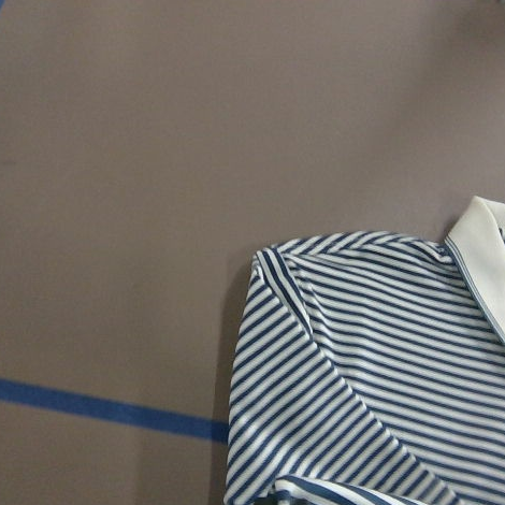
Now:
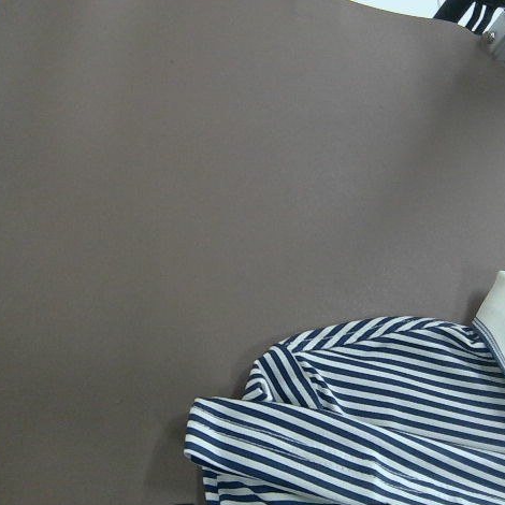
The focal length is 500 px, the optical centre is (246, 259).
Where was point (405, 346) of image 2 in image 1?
[381, 256]
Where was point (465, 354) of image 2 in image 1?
[434, 267]
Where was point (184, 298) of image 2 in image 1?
[191, 205]
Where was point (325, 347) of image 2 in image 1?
[309, 253]
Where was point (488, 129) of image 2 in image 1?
[485, 69]
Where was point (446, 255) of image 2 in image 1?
[429, 182]
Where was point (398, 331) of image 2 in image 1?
[375, 243]
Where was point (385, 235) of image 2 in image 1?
[374, 162]
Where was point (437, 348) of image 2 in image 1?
[409, 260]
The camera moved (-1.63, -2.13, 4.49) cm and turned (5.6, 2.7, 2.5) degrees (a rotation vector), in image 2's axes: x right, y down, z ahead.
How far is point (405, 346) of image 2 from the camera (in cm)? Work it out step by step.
In image 1: (381, 256)
Lens distortion: small
Without the rotation = (381, 256) rotated by (-5.6, -2.7, -2.5) degrees = (357, 299)
Shift in x = 357 - 405 = -48 px
Pixels from centre = 357 - 246 = 111 px
Depth = (focal length * move right - pixels from centre * move ahead) / shift = (500 * (-1.63) - 111 * 4.49) / (-48) = (-815 - 498.39) / (-48) = -1313.39 / (-48) = 27.4 cm
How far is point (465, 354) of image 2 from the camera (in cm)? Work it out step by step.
In image 1: (434, 267)
Lens distortion: small
Without the rotation = (434, 267) rotated by (-5.6, -2.7, -2.5) degrees = (410, 308)
Shift in x = 410 - 465 = -55 px
Pixels from centre = 410 - 246 = 164 px
Depth = (focal length * move right - pixels from centre * move ahead) / shift = (500 * (-1.63) - 164 * 4.49) / (-55) = (-815 - 736.36) / (-55) = -1551.36 / (-55) = 28.2 cm
